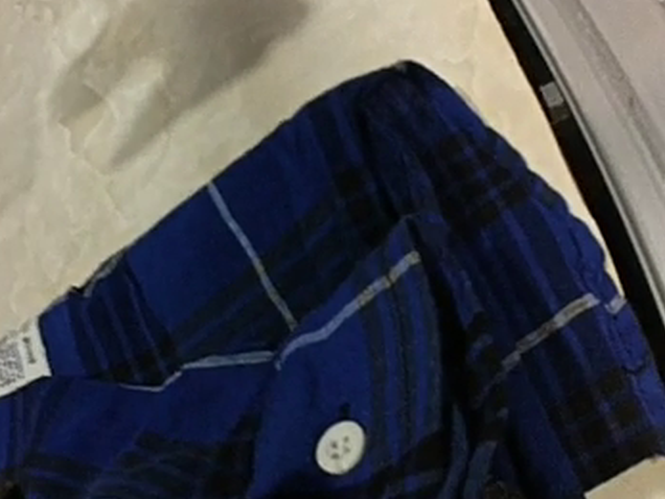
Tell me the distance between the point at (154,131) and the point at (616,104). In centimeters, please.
My estimate is 18.9 cm.

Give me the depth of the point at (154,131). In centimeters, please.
I'd estimate 27.5 cm.

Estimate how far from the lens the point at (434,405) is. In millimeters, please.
133 mm.

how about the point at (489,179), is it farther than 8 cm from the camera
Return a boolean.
True

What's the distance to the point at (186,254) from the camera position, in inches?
Depth: 8.2 in.

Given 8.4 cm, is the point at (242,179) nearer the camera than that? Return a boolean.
False

